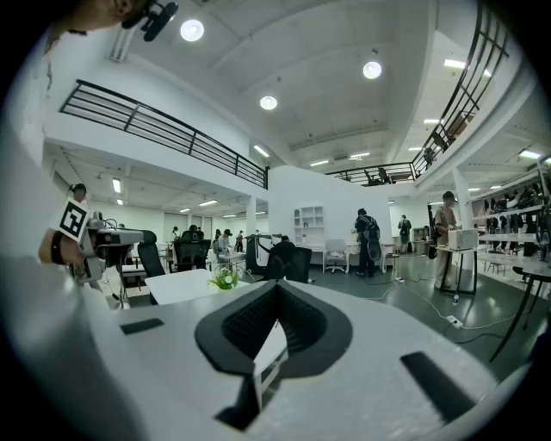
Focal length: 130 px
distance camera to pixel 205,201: 485.9 centimeters
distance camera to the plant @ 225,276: 61.9 centimeters
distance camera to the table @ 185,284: 80.9 centimeters
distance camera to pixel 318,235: 369.8 centimeters
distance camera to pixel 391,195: 367.7 centimeters
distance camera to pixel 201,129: 296.7 centimeters
